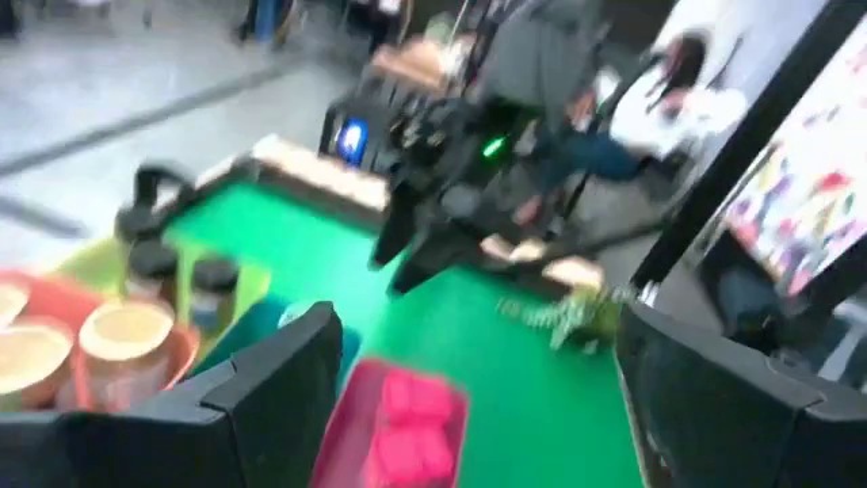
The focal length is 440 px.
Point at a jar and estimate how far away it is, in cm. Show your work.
Pixel: (214, 271)
Endpoints: (209, 337), (217, 257)
Size in the image = √((217 − 209)² + (337 − 257)²) = 80 px
Actual size ≈ 8.6 cm
Distance from the camera = focal length × actual size / size in the image = 440 × 8.6 / 80 = 47.3 cm
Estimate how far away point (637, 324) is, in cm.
9.5
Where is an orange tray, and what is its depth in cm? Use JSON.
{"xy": [61, 300], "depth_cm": 40.8}
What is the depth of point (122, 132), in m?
2.353
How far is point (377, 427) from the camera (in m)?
0.447
